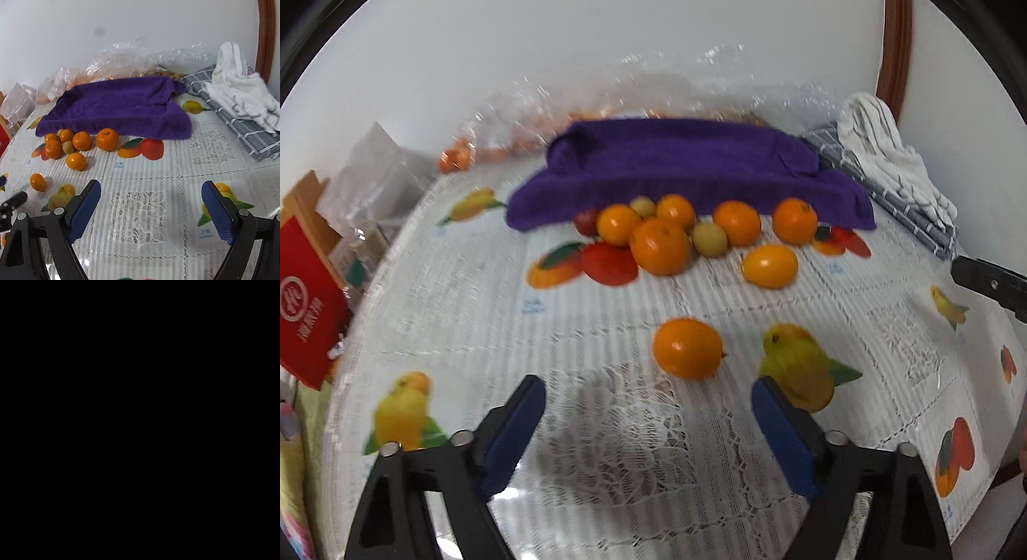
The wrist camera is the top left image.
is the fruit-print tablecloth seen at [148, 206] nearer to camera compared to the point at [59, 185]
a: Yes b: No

a

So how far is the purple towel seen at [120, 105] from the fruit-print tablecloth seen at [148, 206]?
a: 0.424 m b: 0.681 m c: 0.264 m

c

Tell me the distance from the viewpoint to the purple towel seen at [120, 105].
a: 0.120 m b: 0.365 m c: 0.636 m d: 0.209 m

b

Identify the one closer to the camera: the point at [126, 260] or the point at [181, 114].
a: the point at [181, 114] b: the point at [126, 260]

b

